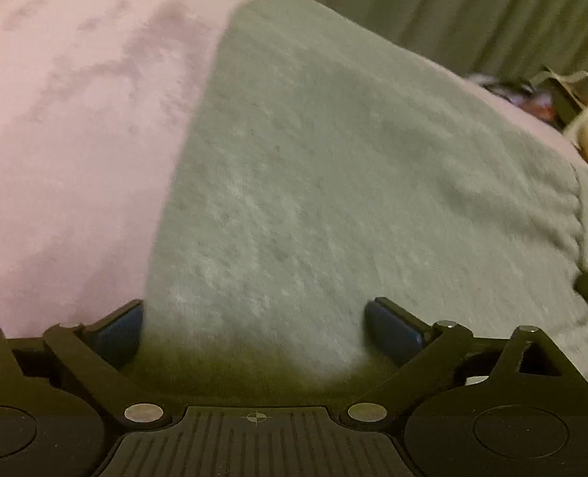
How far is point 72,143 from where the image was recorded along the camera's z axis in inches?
6.94

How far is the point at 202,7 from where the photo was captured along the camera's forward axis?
1.032 ft

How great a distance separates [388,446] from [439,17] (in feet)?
4.672

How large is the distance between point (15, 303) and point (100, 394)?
95mm

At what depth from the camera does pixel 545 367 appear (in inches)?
2.95

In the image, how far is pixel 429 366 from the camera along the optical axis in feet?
0.262

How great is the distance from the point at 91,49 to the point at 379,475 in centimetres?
29.3

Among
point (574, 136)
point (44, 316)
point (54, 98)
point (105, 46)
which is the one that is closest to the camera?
point (44, 316)

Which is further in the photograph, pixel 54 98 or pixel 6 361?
pixel 54 98

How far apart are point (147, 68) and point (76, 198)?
12.4 cm

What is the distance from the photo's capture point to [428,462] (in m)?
0.051

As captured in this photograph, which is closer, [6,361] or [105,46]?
[6,361]

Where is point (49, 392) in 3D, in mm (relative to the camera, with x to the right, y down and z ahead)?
(-46, 31, 58)

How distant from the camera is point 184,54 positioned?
256 millimetres

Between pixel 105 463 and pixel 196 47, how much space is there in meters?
0.294

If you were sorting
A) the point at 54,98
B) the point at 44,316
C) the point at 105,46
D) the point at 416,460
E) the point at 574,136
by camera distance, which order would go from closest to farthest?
the point at 416,460 → the point at 44,316 → the point at 54,98 → the point at 105,46 → the point at 574,136

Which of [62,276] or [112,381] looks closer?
[112,381]

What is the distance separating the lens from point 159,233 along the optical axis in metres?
0.157

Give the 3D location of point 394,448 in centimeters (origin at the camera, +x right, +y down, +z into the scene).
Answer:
(1.8, 3.5, 5.5)

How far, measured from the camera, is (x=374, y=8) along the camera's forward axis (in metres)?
1.052

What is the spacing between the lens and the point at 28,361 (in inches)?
2.94

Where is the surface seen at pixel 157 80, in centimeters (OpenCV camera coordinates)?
(-9.1, -10.7, 22.9)

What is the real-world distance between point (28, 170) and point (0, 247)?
0.048m
